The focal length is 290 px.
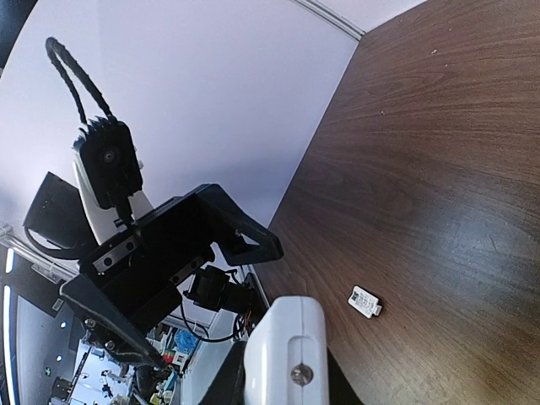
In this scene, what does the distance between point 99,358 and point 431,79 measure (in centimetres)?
466.7

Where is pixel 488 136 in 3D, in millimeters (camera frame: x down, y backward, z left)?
(-67, -234, -222)

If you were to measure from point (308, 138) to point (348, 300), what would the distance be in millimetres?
529

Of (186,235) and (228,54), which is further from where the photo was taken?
(228,54)

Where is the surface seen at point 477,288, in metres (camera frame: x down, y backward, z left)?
(0.073, -0.191, -0.171)

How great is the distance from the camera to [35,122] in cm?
59.2

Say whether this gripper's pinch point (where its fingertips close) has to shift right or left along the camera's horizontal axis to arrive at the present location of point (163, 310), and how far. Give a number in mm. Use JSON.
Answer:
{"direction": "left", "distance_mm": 83}

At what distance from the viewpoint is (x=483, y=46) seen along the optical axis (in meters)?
0.266

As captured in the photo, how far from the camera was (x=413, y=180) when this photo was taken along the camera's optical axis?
323mm

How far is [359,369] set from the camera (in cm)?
26.6

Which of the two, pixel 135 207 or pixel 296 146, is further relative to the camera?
pixel 296 146

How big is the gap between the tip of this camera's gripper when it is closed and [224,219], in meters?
0.115

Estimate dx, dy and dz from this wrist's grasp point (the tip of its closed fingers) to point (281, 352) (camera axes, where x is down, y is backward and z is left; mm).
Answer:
(-19, 32, 0)

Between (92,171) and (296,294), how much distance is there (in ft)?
1.283

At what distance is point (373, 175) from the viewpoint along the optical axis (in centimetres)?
40.7

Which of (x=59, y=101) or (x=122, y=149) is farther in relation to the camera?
(x=59, y=101)

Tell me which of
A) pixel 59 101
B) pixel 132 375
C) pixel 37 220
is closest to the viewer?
pixel 37 220

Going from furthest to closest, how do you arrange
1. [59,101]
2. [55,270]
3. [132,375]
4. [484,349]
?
[132,375] → [55,270] → [59,101] → [484,349]

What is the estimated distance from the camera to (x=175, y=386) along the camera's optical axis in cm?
153.3

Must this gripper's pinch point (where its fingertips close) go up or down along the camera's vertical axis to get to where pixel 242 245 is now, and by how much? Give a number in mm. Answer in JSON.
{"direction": "up", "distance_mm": 22}

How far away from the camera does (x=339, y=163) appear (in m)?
0.528

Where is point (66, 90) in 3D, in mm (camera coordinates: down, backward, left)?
(-302, -601, 570)

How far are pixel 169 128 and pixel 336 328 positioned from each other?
0.610 m

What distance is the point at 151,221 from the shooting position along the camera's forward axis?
0.186 m

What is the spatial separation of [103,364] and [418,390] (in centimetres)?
443.7

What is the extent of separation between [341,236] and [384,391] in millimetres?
239

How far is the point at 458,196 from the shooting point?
24.9 centimetres
